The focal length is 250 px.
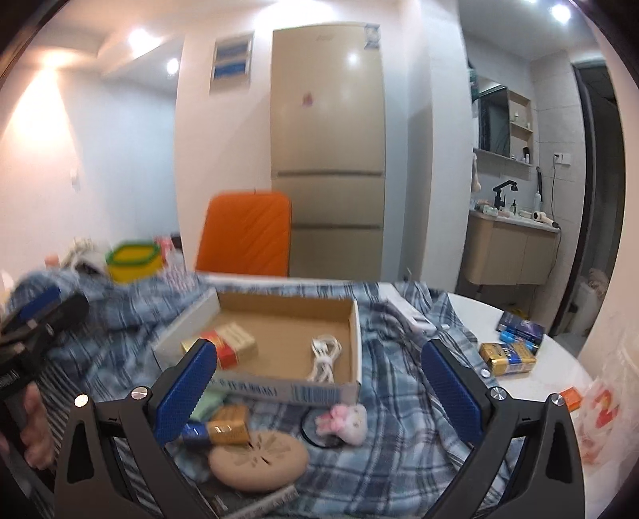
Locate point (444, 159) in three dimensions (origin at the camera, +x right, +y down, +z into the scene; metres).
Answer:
(0.623, -0.547, 1.019)

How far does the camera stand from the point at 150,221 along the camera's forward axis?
2.695 meters

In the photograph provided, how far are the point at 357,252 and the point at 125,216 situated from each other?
2817 millimetres

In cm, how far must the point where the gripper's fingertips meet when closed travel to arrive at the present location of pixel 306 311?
26.6

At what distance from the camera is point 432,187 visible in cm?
107.8

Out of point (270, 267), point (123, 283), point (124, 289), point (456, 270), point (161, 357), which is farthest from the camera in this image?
point (456, 270)

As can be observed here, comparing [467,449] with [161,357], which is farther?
[161,357]

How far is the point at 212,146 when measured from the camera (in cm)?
146.9

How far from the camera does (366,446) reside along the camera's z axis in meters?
0.183

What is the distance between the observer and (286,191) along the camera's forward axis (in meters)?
1.075

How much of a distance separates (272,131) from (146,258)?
82.6 cm

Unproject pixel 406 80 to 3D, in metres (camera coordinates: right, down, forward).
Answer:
(0.587, -1.274, 1.216)

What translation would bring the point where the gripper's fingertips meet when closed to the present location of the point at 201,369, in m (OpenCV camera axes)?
(-0.049, 0.004, -0.043)

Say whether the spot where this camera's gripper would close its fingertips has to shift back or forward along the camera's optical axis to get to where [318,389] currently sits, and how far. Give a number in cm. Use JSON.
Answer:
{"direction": "forward", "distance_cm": 8.6}

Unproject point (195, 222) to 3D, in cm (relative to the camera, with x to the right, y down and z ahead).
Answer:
(-95.3, -36.3, 169.5)

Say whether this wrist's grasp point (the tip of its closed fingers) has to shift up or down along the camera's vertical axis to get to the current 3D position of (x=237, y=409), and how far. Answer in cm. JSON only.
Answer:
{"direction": "down", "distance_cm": 8.4}

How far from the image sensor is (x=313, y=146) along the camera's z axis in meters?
0.989

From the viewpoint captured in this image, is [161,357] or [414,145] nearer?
[161,357]

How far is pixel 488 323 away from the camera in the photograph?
0.366 metres

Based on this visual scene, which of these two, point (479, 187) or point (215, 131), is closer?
point (479, 187)

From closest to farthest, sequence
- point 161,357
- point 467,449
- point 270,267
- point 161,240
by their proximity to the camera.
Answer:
point 467,449
point 161,357
point 270,267
point 161,240

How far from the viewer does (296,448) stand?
0.158 metres

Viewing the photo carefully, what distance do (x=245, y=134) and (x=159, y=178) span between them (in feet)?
7.003

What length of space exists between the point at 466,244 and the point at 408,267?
40.1 centimetres

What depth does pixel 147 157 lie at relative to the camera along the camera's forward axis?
7.814 ft

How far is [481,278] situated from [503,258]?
18.8 cm

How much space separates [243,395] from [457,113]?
139.9 centimetres
